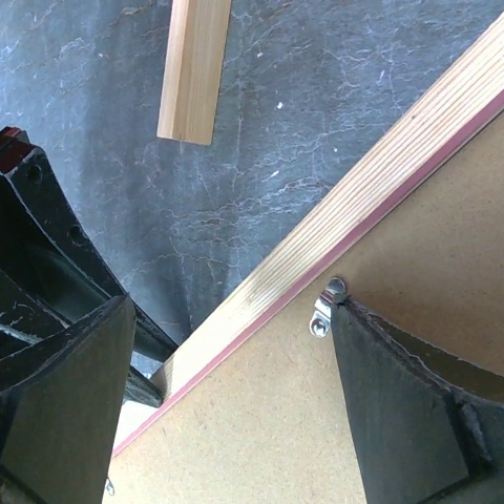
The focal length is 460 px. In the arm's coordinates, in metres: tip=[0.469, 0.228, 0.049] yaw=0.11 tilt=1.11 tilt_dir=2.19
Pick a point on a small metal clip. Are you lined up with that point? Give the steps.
Small metal clip: at (321, 320)
Where the gripper would land if lowered straight down: (273, 300)
Error right in the image ≈ 0.014 m
Error up in the image ≈ -0.007 m
Image right, in the arm's axes = (cos(yaw), sin(yaw)) = (cos(0.11), sin(0.11)) = (0.994, 0.110)
Image up, in the arm's axes = (-sin(yaw), cos(yaw)) = (-0.110, 0.994)
Move = error right · image right + error up · image up = 0.014 · (0.994, 0.110) + (-0.007) · (-0.110, 0.994) = (0.015, -0.005) m
Goal = tip + move = (0.469, 0.228) + (0.015, -0.005) = (0.484, 0.223) m
Length of the move = √(0.015² + (-0.005)²) = 0.016 m
Lined up (within 0.02 m)? 0.016 < 0.02, so yes
